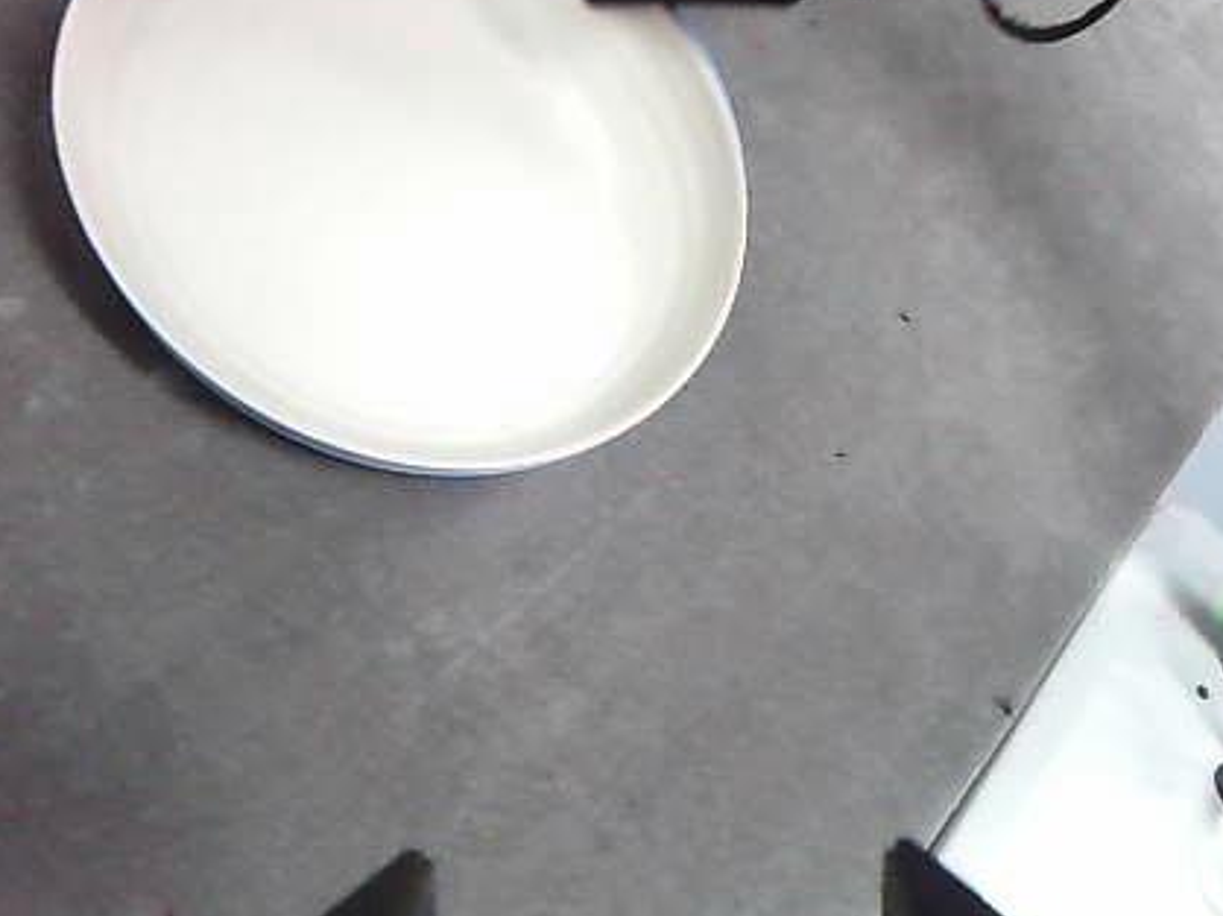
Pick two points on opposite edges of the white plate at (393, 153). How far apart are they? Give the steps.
Real size ≈ 22.5 cm
Edge pixels: (59, 169), (744, 169)
Size in the image = 744 − 59 = 685 px
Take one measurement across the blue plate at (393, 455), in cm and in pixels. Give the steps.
Real size ≈ 22.5 cm
Edge pixels: (59, 169), (744, 169)
Size in the image = 744 − 59 = 685 px
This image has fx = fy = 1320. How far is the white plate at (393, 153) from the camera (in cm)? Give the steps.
Distance from the camera = focal length × real size / size in the image = 1320 × 22.5 / 685 = 43.4 cm
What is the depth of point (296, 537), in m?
0.372
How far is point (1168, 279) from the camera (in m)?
0.620
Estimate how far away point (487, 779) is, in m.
0.368
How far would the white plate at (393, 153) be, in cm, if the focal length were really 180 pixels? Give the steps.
Distance from the camera = focal length × real size / size in the image = 180 × 22.5 / 685 = 5.9 cm
